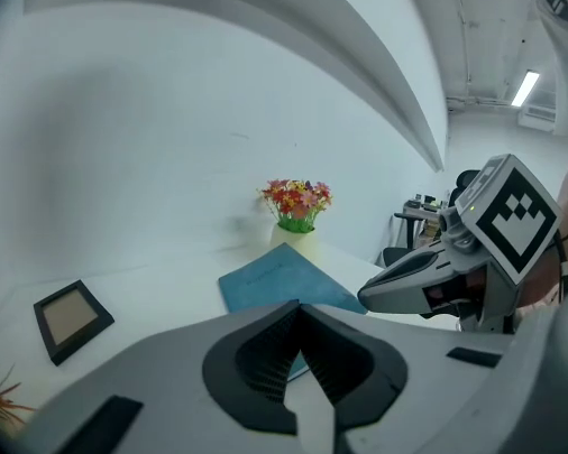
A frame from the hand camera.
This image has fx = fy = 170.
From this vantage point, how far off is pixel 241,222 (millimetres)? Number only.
422
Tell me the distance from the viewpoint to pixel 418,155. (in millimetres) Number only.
1270
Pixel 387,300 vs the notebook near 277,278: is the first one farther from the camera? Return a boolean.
false
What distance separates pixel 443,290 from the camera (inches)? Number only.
3.6
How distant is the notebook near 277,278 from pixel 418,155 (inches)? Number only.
71.8
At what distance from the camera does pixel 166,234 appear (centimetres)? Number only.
32.2
